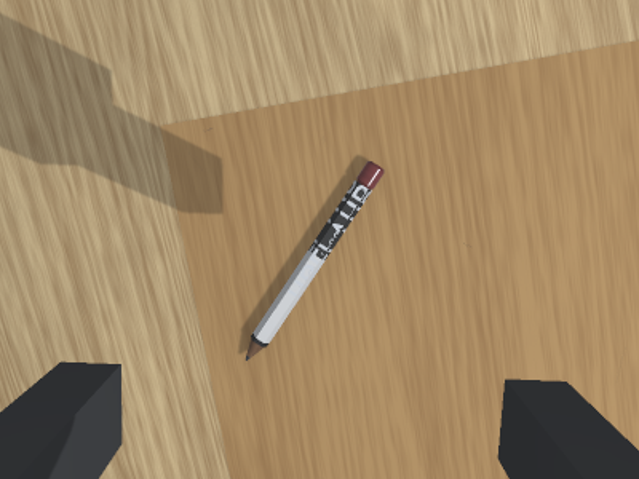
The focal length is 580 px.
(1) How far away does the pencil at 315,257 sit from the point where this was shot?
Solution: about 23.6 cm
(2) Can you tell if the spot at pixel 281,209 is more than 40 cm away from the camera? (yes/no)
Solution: no
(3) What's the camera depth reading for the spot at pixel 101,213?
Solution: about 24.3 cm
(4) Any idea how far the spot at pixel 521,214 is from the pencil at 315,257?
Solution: about 8.6 cm
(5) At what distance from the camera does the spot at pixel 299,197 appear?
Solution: about 24.0 cm
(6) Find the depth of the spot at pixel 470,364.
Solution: about 24.9 cm
